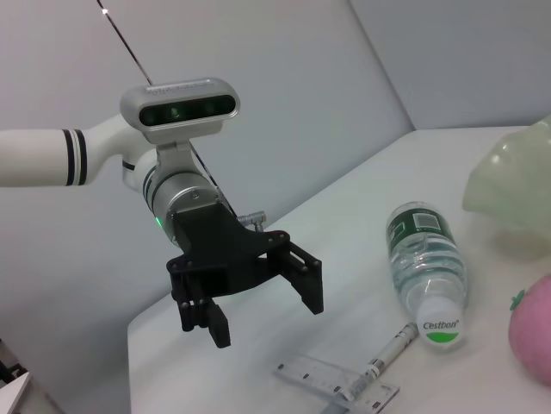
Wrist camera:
Would a ruler show the bottle as wider than 13 cm? -> No
Length of the straight line joining the bottle seen at (426, 263) and the ruler seen at (331, 383)? Use a full sentence. -> The actual distance between the bottle and the ruler is close to 11.9 cm.
How much distance separates the camera from the bottle? Use a full sentence. -> The camera sees the bottle at a depth of 41.1 cm.
